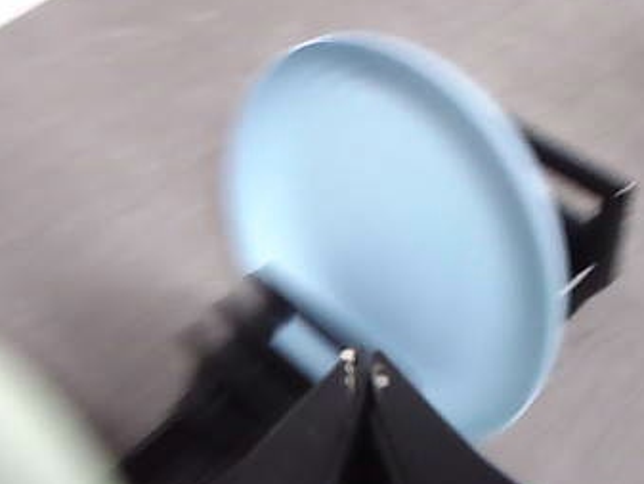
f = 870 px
width of the blue plate (millimeters) ... 193
the blue plate camera distance (millimeters) ... 437
